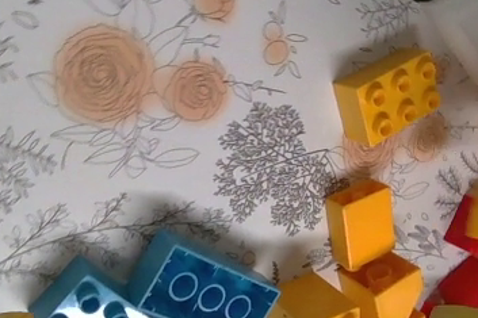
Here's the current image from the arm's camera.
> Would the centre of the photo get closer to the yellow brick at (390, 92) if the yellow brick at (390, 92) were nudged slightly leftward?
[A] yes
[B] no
A
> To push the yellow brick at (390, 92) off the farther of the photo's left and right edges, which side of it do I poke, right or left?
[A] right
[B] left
A
